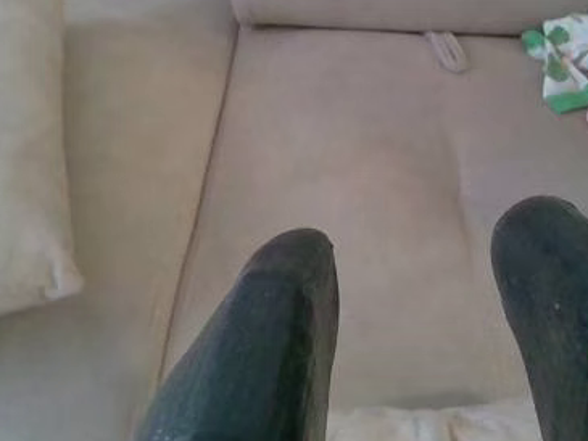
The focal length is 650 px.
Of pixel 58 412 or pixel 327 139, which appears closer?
pixel 58 412

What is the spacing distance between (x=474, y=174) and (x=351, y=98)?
19.8cm

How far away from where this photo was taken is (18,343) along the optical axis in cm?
60.3

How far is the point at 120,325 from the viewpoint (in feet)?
2.04

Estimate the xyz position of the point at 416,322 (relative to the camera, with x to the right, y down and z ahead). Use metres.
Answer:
(0.116, 0.098, 0.612)

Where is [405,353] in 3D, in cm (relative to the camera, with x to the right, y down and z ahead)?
(10.2, 12.2, 59.2)

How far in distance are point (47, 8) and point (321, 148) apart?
36.0 centimetres

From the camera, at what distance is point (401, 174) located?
747mm

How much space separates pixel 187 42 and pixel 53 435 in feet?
1.91

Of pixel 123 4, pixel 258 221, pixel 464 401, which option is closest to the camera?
pixel 464 401

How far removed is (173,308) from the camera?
25.43 inches

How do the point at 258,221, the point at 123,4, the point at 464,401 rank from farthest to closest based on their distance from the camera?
the point at 123,4 → the point at 258,221 → the point at 464,401

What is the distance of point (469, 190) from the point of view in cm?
72.4

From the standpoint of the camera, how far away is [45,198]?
0.57m

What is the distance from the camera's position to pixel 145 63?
0.91 m

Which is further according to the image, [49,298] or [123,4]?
[123,4]

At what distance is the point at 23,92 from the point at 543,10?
2.305ft

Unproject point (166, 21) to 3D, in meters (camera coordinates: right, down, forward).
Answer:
(-0.192, -0.301, 0.982)

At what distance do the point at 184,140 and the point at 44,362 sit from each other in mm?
323

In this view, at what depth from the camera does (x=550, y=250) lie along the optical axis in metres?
0.08

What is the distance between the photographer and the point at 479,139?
780 mm

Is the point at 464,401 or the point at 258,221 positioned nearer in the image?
the point at 464,401

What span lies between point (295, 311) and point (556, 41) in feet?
3.02
